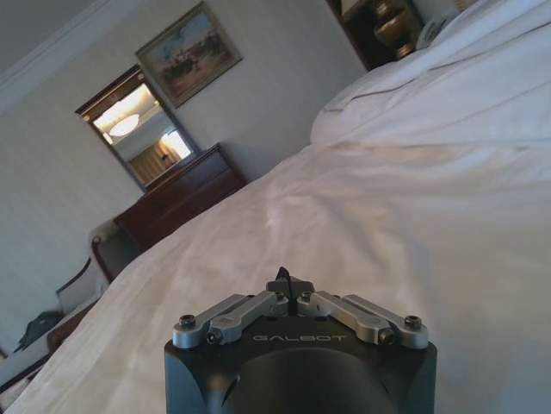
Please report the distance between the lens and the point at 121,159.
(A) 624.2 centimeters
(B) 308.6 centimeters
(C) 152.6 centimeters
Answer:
(B)
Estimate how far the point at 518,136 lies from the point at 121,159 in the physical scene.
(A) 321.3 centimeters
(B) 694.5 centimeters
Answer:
(A)
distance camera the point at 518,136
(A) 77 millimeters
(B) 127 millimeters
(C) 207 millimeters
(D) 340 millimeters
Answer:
(D)
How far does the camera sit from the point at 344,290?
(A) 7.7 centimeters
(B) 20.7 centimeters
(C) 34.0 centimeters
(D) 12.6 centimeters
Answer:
(C)
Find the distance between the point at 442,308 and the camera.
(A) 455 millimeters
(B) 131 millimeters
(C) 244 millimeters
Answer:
(C)
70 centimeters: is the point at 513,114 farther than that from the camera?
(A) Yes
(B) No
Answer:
(B)
